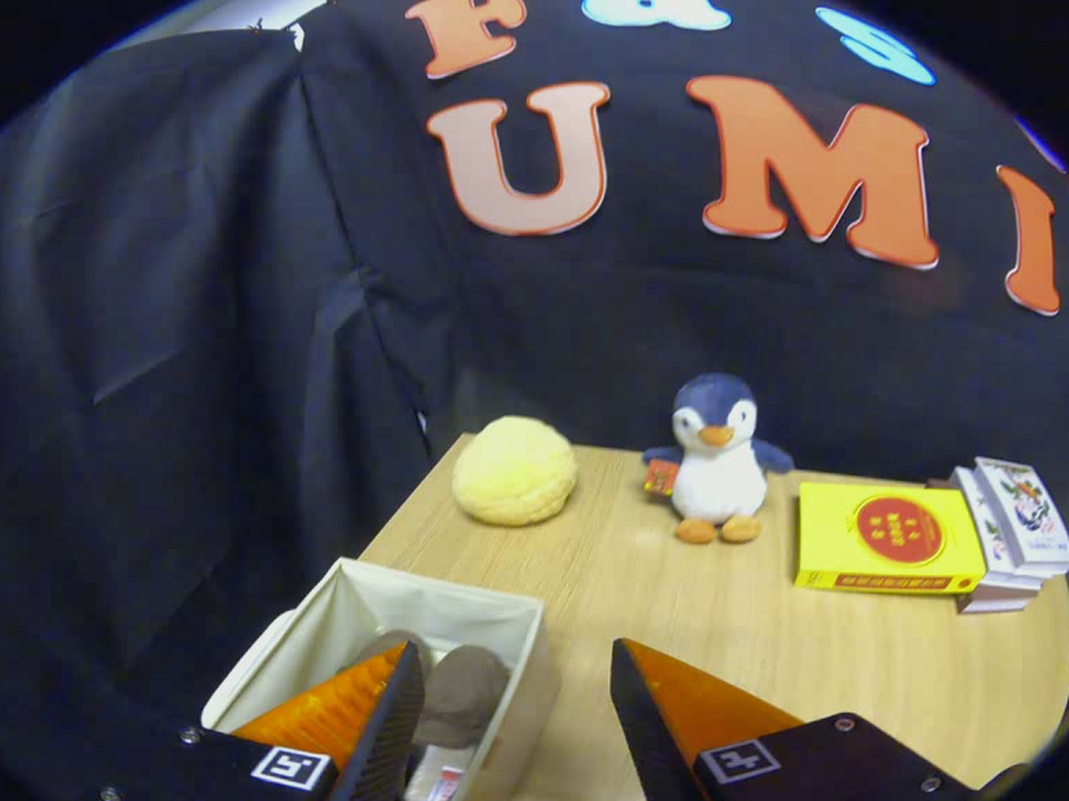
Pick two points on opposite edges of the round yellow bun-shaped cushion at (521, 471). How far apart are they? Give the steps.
Real size ≈ 15.6 cm
Endpoints: (453, 471), (575, 471)
Size in the image = 575 - 453 = 122 px
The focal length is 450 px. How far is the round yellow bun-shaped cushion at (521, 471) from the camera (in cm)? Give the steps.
Depth = focal length * real size / size in the image = 450 * 15.6 / 122 = 57.5 cm
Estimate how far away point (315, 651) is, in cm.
32.8
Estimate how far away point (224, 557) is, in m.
0.773
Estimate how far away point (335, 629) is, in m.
0.354
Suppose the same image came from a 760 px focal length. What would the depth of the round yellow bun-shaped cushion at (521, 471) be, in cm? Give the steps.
Depth = focal length * real size / size in the image = 760 * 15.6 / 122 = 97.2 cm
